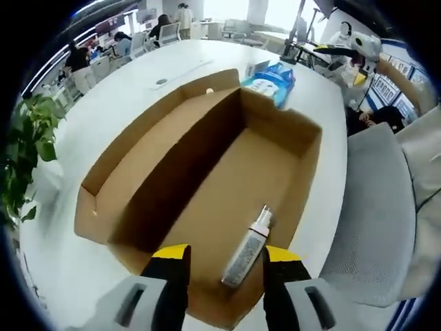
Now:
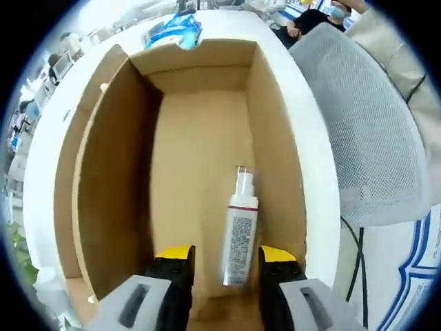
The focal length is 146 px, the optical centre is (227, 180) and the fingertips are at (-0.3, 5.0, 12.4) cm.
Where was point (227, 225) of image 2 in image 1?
[243, 240]
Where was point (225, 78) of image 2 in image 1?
[291, 143]
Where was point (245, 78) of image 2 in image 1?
[303, 151]
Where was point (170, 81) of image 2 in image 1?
[255, 121]
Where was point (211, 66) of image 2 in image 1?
[287, 130]
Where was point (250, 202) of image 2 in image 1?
[264, 230]
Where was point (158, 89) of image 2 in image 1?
[245, 121]
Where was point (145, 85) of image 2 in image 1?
[237, 112]
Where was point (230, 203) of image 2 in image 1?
[251, 226]
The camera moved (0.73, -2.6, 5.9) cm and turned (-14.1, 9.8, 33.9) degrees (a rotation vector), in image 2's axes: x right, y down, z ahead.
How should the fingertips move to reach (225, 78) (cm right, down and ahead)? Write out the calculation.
Same point in image 1: (291, 143)
Lens distortion: too large to triangulate
Depth by eye: about 16.4 cm
Right of the camera: about -0.2 cm
Down from the camera: about -13.9 cm
From the fingertips = (right, down, depth) - fingertips = (-0.2, -13.9, 16.4) - (-0.3, 5.0, 12.4) = (0.1, -18.9, 4.0) cm
Between the fingers? no
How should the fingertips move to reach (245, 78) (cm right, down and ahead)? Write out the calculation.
Same point in image 1: (303, 151)
Lens distortion: too large to triangulate
Depth by eye: about 16.4 cm
Right of the camera: about 2.5 cm
Down from the camera: about -14.0 cm
From the fingertips = (right, down, depth) - fingertips = (2.5, -14.0, 16.4) - (-0.3, 5.0, 12.4) = (2.8, -19.0, 4.0) cm
Between the fingers? no
